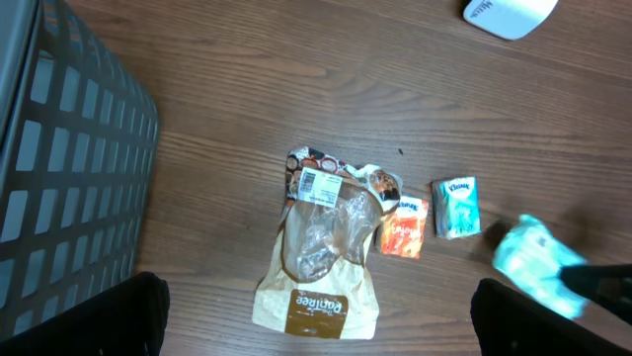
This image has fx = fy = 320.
Are the gripper and the white barcode label at x=319, y=186 aligned to within 5 cm? (Y/N) Answer: N
Looking at the image, is the grey slatted basket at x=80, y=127 situated on the gripper's left or right? Answer: left
vertical offset of the grey slatted basket from the tool axis in the gripper's frame? Use cm. Answer: up by 1.1
Estimate depth: the white barcode label at x=319, y=186. Use cm. Digits only. Answer: 37.8
Along the approach axis, how far is the grey slatted basket ahead of the jaws? Use cm. Digits only. Answer: 13.2
